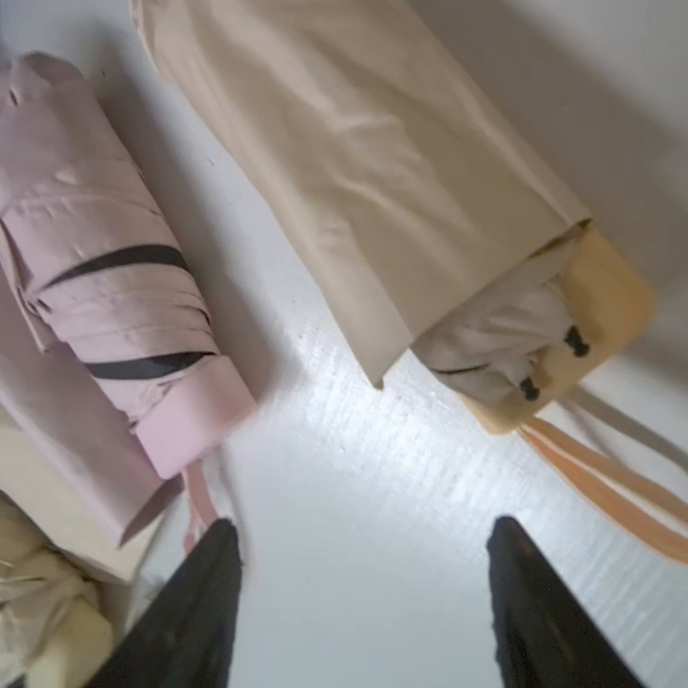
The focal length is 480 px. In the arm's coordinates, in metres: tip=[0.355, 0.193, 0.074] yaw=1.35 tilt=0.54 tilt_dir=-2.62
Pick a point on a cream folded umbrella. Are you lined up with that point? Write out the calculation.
Cream folded umbrella: pixel (502, 331)
Where the gripper would land: (440, 426)
Error right in the picture ≈ 0.023 m
Error up in the picture ≈ 0.038 m
Picture right, in the arm's axes = (cos(yaw), sin(yaw)) = (cos(1.35), sin(1.35)) = (0.219, 0.976)
Picture up, in the arm's axes = (-sin(yaw), cos(yaw)) = (-0.976, 0.219)
Move = error right × picture right + error up × picture up = 0.023 × (0.219, 0.976) + 0.038 × (-0.976, 0.219) = (-0.032, 0.031) m
Goal = tip + move = (0.355, 0.193) + (-0.032, 0.031) = (0.323, 0.224) m
Distance to move = √((-0.032)² + 0.031²) = 0.045 m
Lined up (within 0.02 m)? 0.045 ≥ 0.02, so no
